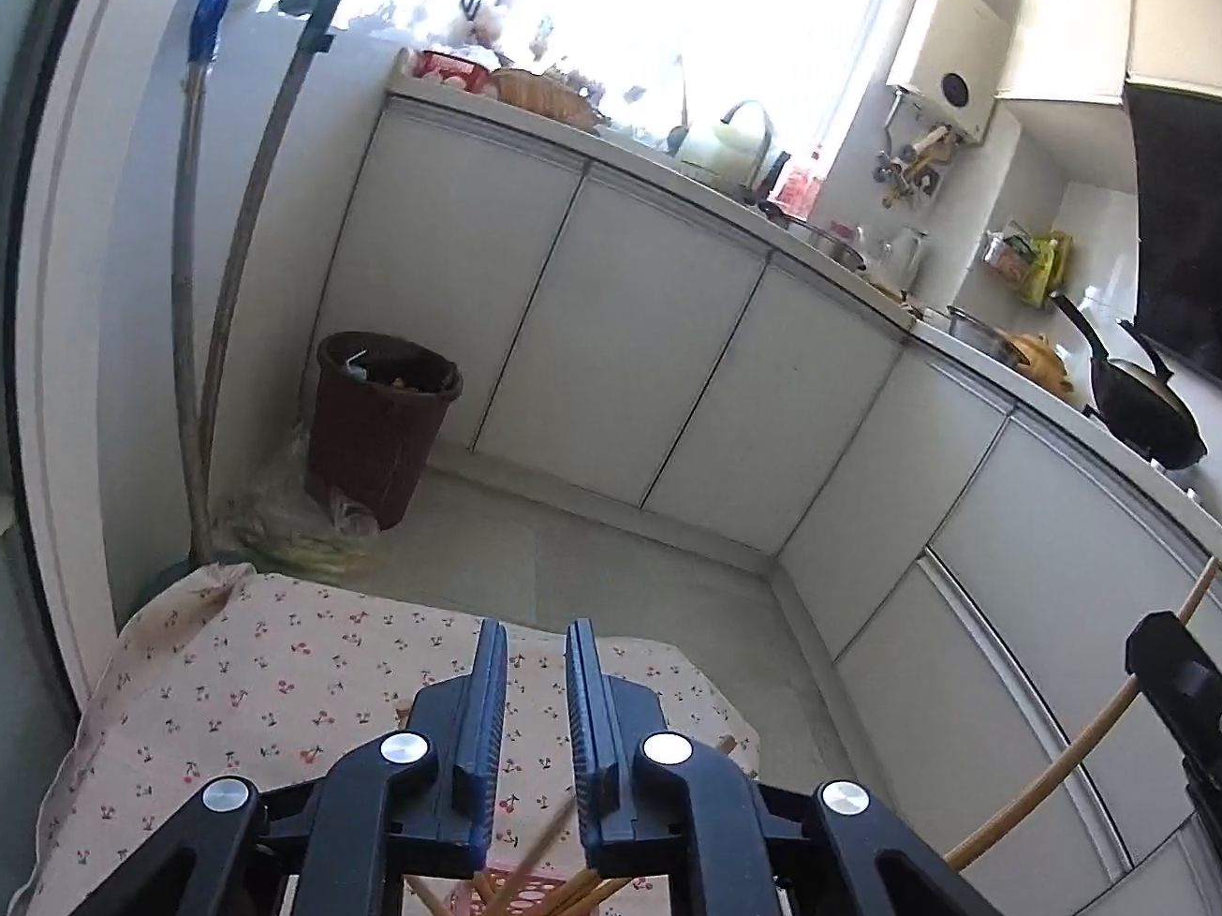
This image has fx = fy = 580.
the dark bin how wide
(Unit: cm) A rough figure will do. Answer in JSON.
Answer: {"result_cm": 21}
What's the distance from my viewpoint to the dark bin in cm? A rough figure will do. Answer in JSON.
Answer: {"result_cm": 90}
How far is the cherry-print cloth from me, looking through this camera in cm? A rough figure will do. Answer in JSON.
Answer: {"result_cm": 41}
